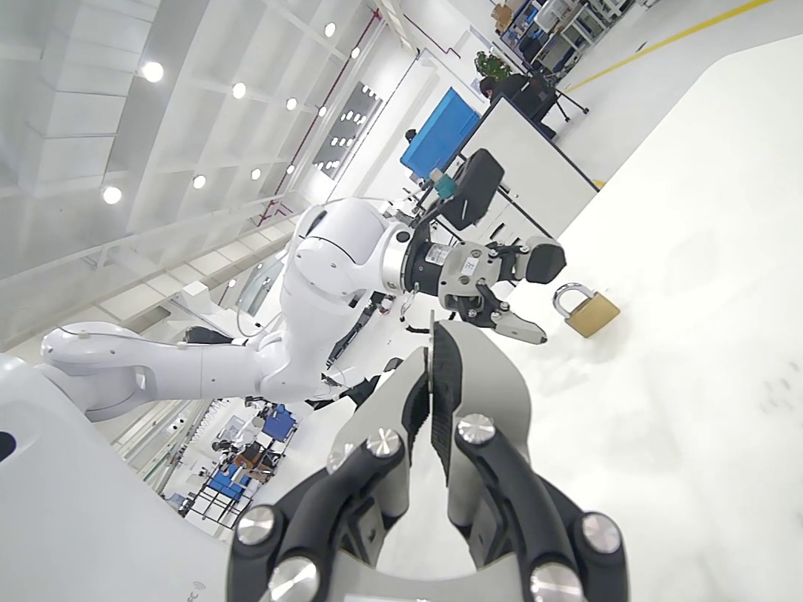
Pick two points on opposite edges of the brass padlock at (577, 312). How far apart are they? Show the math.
Actual size ≈ 4.3 cm
Edges: (568, 325), (596, 291)
Apparent size = sqrt((596 - 568)^2 + (325 - 291)^2) = 44 px
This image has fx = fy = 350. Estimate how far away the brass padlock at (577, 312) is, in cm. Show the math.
Depth = focal length * actual size / apparent size = 350 * 4.3 / 44 = 34.2 cm
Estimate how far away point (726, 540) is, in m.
0.176
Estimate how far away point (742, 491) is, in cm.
18.2
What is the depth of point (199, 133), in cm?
426.9
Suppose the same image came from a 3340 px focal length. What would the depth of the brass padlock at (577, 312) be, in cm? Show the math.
Depth = focal length * actual size / apparent size = 3340 * 4.3 / 44 = 326.4 cm
